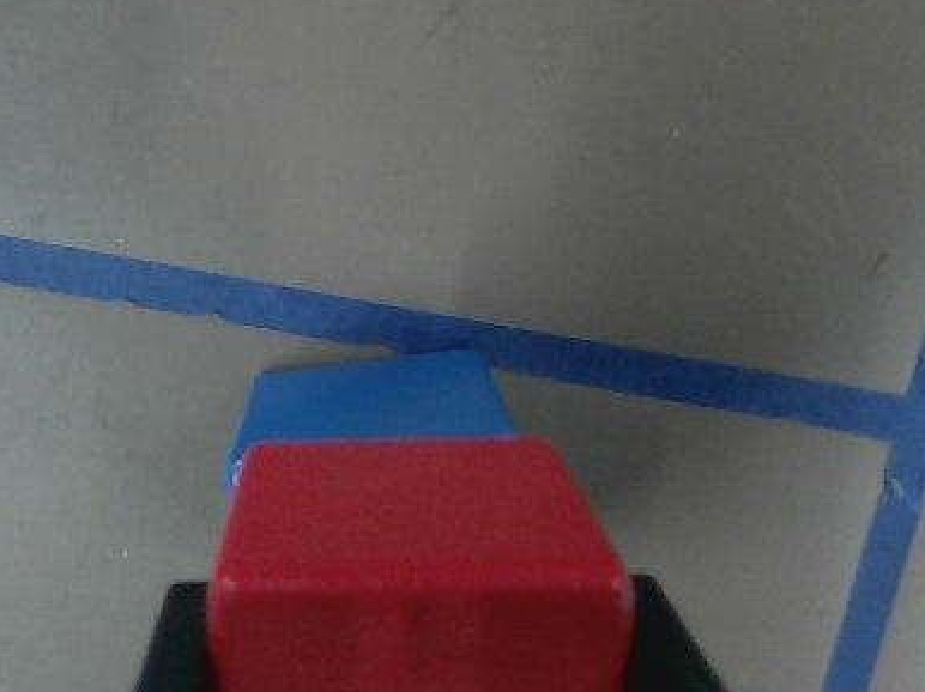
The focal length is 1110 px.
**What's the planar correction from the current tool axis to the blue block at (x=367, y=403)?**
left 0.5 centimeters, up 2.3 centimeters

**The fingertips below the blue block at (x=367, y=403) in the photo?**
yes

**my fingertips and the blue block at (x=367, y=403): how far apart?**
5.5 centimeters

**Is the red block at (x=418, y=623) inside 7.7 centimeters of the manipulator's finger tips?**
yes

